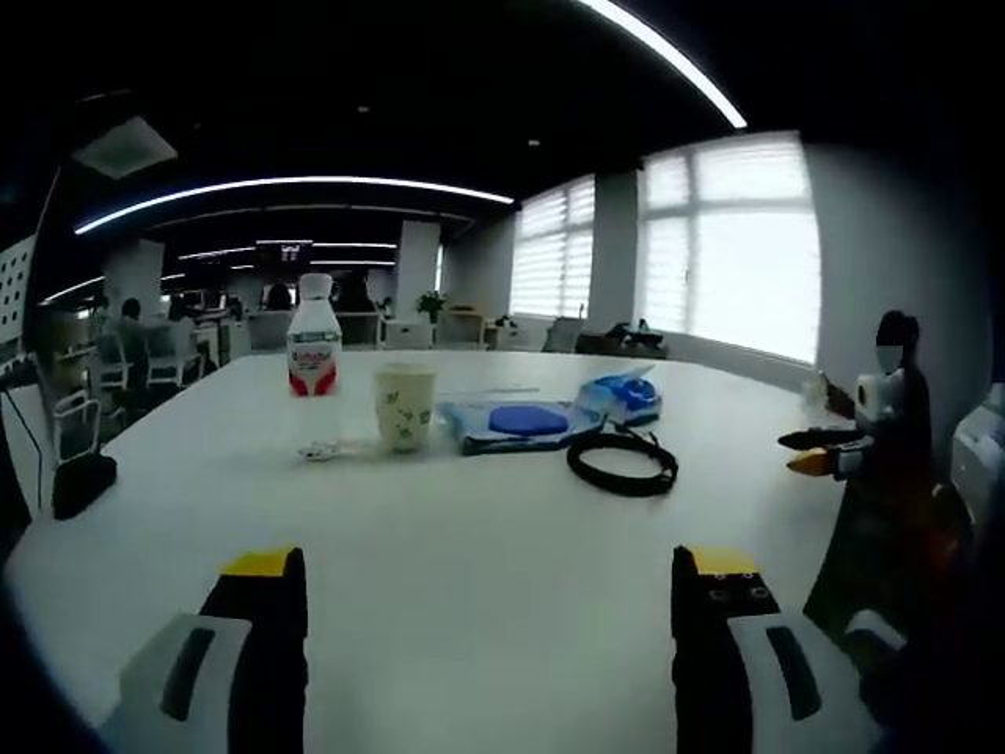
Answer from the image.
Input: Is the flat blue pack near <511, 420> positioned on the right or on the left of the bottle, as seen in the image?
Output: Right
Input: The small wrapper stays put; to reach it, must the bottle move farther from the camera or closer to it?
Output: Closer
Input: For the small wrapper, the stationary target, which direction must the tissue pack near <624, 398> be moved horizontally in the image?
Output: Left
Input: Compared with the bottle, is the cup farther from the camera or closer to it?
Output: Closer
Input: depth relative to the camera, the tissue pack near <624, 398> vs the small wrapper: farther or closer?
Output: Farther
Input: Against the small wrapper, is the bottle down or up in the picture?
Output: Up
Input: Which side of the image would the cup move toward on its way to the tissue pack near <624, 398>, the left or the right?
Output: Right
